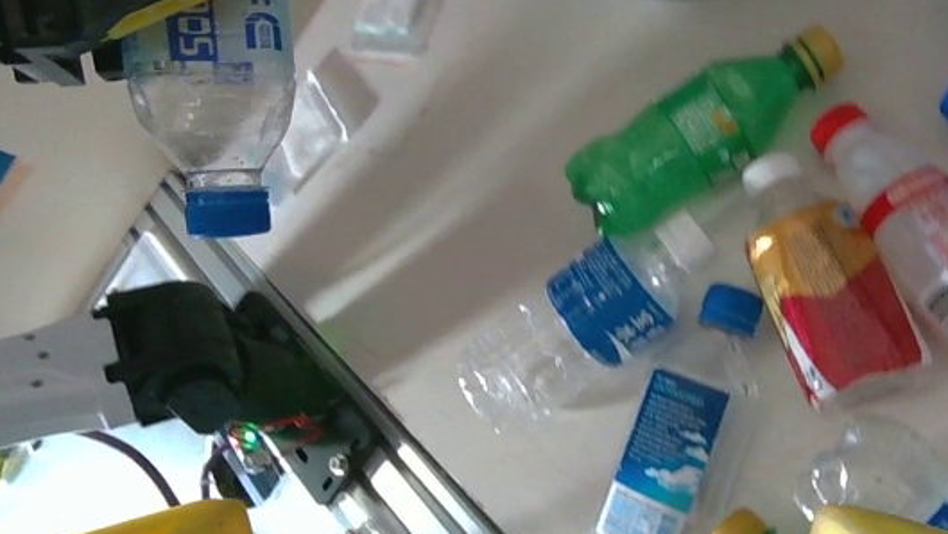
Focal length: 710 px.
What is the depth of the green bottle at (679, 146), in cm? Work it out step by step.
Actual size ≈ 15.6 cm
Endpoints: (591, 205), (835, 45)
Size in pixels = √((835 − 591)² + (205 − 45)²) = 292 px
Depth = focal length × actual size ÷ size in pixels = 710 × 15.6 ÷ 292 = 37.9 cm
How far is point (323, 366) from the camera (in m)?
0.546
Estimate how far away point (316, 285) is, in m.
0.574
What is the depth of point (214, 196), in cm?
27.2
